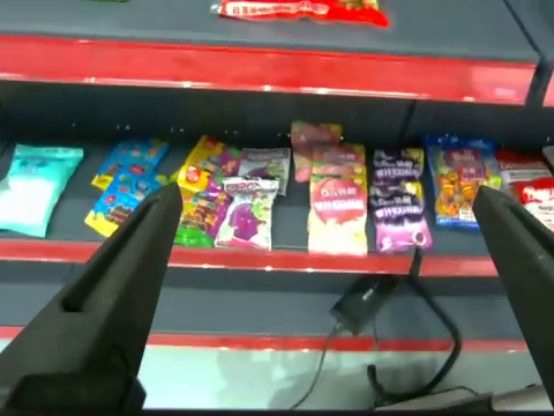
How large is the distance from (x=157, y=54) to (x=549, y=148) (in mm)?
872

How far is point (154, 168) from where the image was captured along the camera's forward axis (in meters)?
0.793

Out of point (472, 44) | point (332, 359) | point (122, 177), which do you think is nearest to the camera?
point (472, 44)

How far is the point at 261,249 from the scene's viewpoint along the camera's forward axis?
2.292 feet

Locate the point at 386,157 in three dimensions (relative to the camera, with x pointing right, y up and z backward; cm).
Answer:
(24.0, 10.9, -81.2)

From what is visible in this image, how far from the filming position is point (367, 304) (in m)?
0.996

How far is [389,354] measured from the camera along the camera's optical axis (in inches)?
41.41

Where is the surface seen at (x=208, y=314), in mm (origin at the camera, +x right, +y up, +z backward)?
(-184, -291, -1029)

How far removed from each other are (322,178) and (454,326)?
1.962 feet

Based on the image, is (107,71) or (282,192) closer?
(107,71)

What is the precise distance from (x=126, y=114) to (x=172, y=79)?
509mm

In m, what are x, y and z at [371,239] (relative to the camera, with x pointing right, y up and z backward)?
(0.181, -0.062, -0.709)

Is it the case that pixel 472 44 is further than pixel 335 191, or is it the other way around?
pixel 335 191

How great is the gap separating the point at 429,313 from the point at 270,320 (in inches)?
17.59

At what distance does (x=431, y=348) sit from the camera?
100.9 centimetres

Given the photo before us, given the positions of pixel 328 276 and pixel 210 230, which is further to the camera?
pixel 328 276

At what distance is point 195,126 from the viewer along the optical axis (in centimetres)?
85.9

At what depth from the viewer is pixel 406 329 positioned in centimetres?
100.7

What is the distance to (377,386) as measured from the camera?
0.973m

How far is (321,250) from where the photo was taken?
697mm

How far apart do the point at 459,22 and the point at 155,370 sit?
1057mm

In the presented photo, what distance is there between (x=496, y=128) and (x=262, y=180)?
538 millimetres

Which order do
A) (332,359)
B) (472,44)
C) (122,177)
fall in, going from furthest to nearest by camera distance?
(332,359) → (122,177) → (472,44)
